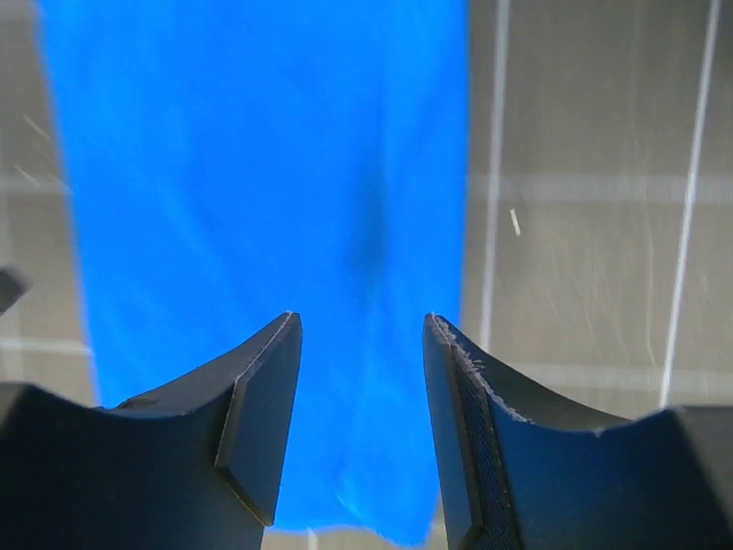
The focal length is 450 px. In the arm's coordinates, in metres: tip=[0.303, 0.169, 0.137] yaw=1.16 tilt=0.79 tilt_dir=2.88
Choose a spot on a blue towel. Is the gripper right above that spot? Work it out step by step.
Blue towel: at (263, 151)
Going straight down, the gripper lands at: (394, 285)
Offset right in the picture ≈ -0.076 m
Offset up in the picture ≈ 0.078 m
Picture right, in the arm's axes = (cos(yaw), sin(yaw)) = (cos(1.16), sin(1.16)) = (0.399, 0.917)
Picture up, in the arm's axes = (-sin(yaw), cos(yaw)) = (-0.917, 0.399)
Move = offset right × picture right + offset up × picture up = -0.076 × (0.399, 0.917) + 0.078 × (-0.917, 0.399) = (-0.102, -0.039) m
New position = tip + move = (0.303, 0.169) + (-0.102, -0.039) = (0.201, 0.130) m
Distance to move = √((-0.102)² + (-0.039)²) = 0.109 m
Lined up (within 0.02 m)? 0.109 ≥ 0.02, so no
